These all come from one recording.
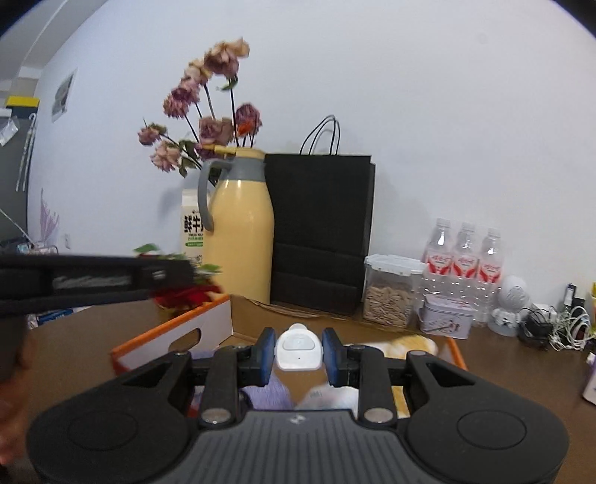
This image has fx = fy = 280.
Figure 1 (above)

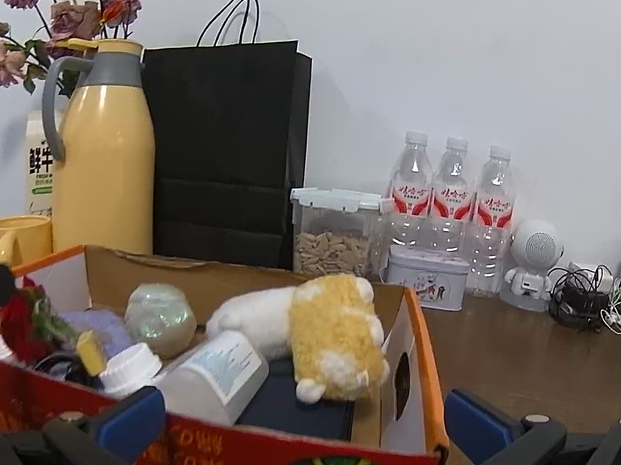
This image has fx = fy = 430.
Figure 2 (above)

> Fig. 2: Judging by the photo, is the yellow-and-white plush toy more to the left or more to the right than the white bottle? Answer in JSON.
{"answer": "left"}
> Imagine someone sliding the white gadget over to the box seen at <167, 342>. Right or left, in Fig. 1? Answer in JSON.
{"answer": "left"}
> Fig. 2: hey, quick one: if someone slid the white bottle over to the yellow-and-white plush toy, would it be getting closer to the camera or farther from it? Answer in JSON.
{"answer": "closer"}
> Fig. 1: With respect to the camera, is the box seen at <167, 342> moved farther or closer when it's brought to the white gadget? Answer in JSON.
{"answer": "closer"}
